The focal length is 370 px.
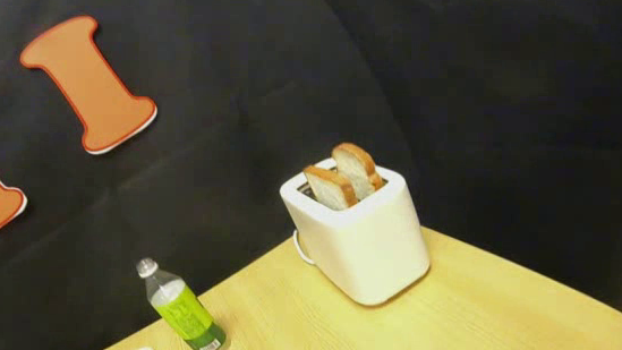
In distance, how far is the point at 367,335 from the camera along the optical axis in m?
0.430

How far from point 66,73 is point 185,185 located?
360 mm

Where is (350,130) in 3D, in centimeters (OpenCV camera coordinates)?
(9.9, -11.8, 86.4)

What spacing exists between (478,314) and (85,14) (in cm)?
87.4

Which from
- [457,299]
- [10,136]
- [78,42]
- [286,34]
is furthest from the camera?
[286,34]

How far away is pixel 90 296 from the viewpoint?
622 mm

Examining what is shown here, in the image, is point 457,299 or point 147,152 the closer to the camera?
point 457,299

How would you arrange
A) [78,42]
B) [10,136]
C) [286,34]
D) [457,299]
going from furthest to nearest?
1. [286,34]
2. [78,42]
3. [10,136]
4. [457,299]

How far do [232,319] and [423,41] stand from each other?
72.1 centimetres

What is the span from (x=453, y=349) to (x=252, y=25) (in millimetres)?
747

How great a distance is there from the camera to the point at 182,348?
0.532 metres

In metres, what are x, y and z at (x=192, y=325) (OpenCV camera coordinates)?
(-0.163, 0.251, 0.470)

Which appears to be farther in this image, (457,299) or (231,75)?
(231,75)

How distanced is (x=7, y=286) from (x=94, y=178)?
0.342 metres

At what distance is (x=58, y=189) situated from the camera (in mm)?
580

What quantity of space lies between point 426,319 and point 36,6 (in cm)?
92.2

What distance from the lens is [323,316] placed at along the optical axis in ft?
1.632

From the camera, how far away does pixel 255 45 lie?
74.1 centimetres

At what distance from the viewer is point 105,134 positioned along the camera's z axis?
24.37 inches

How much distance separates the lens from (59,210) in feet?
1.914

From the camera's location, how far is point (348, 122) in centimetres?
85.8

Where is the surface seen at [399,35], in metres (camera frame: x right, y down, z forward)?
(0.218, -0.339, 0.734)

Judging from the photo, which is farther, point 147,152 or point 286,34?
point 286,34
